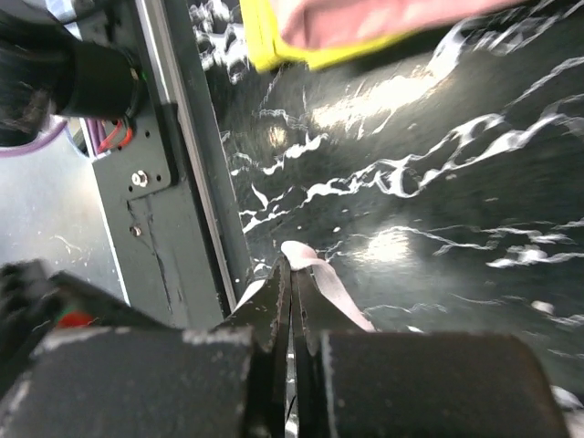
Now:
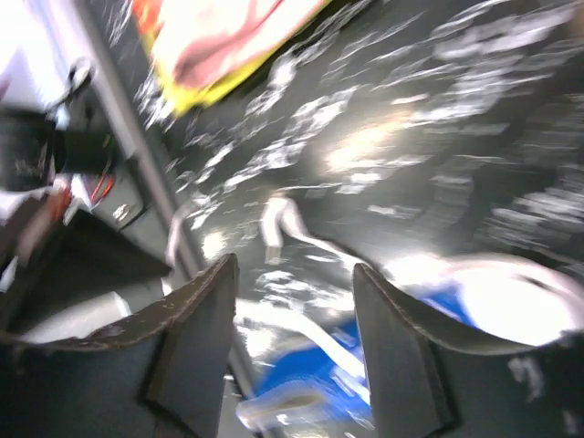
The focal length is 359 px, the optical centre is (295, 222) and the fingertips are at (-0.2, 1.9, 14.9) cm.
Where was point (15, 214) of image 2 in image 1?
out of view
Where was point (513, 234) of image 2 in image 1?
out of view
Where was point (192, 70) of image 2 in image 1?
[314, 18]
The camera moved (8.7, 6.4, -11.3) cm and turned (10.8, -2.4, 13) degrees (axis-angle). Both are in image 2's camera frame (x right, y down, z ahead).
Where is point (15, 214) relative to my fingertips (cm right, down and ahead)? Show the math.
Match in image 1: out of view, so can't triangulate
Depth by eye ≈ 18.6 cm
Right of the camera ≈ -14.8 cm
Down from the camera ≈ -0.4 cm
From the fingertips = (right, down, depth) - fingertips = (-14.8, -0.4, 18.6) - (-0.2, 1.9, 14.9) = (-14.6, -2.3, 3.7) cm
Between the fingers? no
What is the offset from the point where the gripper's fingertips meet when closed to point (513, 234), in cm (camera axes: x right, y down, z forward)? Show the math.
Match in image 1: out of view, so can't triangulate
Depth by eye ≈ 25.2 cm
Right of the camera ≈ 15.5 cm
Down from the camera ≈ 0.8 cm
From the fingertips = (right, down, depth) - fingertips = (15.5, 0.8, 25.2) - (-0.2, 1.9, 14.9) = (15.7, -1.1, 10.3) cm
Between the fingers? no
